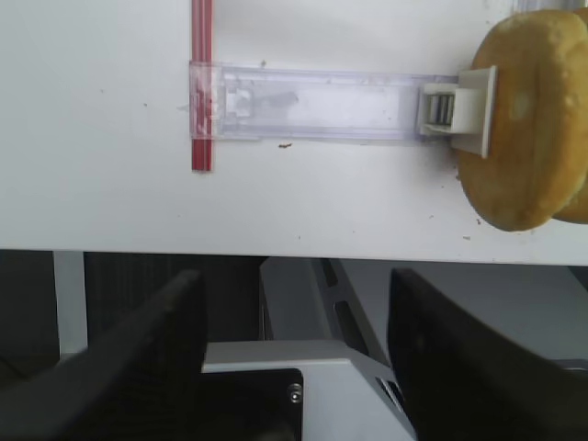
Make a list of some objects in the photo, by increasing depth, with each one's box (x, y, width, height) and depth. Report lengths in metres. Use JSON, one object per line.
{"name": "white plastic clip", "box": [419, 66, 78, 92], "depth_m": 0.200}
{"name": "red pencil", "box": [191, 0, 21, 171], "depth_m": 0.229}
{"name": "clear plastic case", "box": [190, 0, 396, 141], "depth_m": 0.234}

